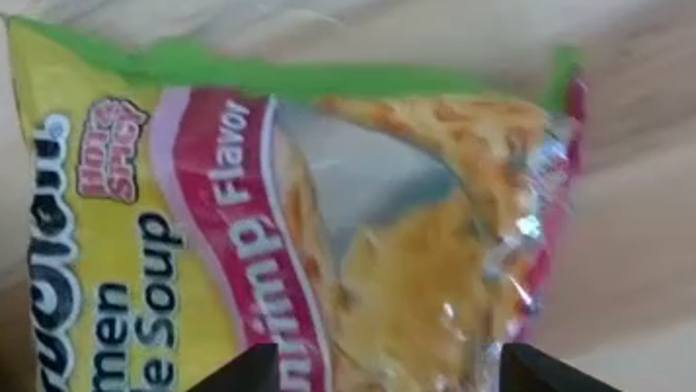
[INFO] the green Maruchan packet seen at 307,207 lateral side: Left.
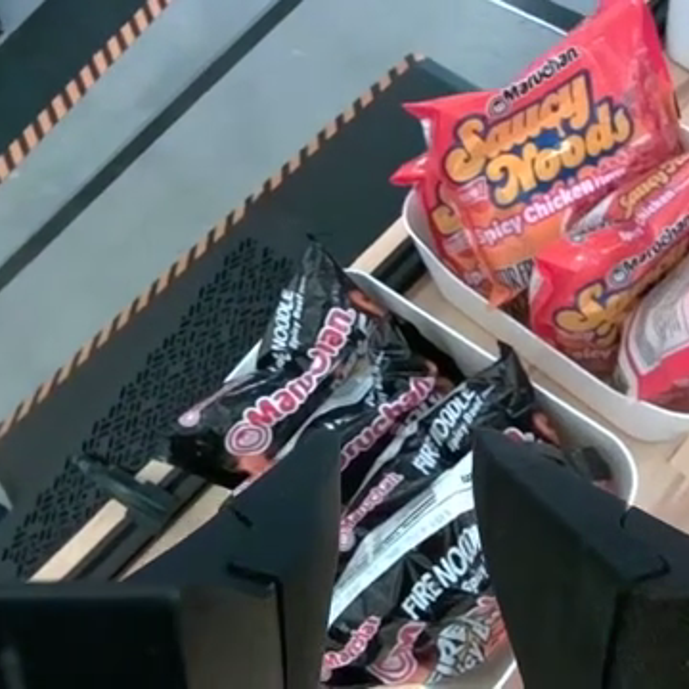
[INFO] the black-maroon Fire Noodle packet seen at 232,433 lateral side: Left.
